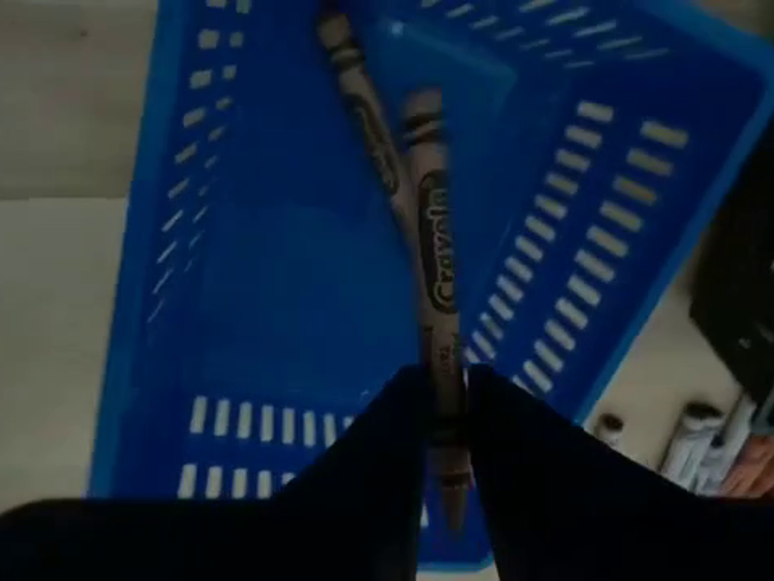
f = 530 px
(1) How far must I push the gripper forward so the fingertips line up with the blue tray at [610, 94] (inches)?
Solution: 2.0 inches
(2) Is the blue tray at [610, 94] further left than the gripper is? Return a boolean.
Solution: false
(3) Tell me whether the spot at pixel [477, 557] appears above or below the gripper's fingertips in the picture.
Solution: below
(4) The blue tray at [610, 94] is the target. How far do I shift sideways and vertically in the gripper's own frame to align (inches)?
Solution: right: 1.8 inches / up: 2.2 inches
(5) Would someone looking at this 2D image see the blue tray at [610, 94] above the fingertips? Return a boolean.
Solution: true
